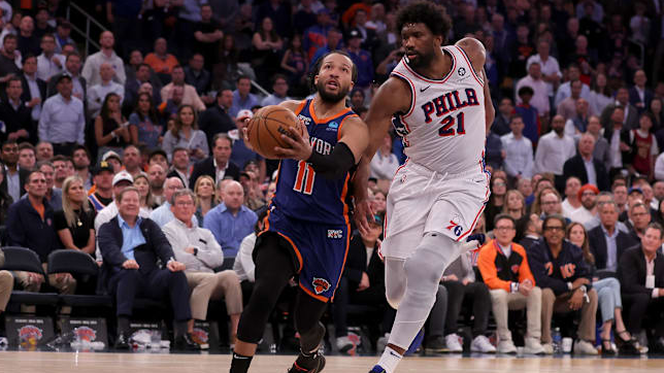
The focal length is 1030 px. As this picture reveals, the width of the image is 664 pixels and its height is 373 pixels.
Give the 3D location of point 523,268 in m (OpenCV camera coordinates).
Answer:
(2.25, 0.97, 12.18)

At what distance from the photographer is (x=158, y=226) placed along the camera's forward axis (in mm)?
10959

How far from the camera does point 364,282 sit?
454 inches

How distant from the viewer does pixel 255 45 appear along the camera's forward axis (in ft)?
57.9

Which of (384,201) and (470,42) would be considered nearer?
(470,42)

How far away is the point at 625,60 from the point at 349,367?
14.8 metres

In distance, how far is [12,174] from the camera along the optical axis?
1208 cm

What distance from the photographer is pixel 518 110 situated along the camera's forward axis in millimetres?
17769

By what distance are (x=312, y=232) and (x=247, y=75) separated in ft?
38.4

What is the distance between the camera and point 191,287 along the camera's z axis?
35.8 feet

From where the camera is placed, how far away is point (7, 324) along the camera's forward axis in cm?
1030

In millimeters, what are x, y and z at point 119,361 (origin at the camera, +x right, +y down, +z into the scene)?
(-1754, 1439, 8526)

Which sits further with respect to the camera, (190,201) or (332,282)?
(190,201)

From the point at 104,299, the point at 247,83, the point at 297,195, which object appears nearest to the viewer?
the point at 297,195

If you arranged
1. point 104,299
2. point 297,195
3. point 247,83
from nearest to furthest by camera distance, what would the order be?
point 297,195 < point 104,299 < point 247,83

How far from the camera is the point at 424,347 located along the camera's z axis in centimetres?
1155

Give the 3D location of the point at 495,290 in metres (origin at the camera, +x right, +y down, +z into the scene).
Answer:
(1.91, 1.21, 12.08)

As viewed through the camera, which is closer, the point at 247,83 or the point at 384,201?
the point at 384,201

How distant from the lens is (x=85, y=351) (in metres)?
9.76

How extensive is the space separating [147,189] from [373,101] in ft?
21.1

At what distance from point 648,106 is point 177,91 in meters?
9.66

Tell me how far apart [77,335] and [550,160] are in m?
8.76

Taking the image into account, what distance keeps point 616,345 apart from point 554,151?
4564 millimetres
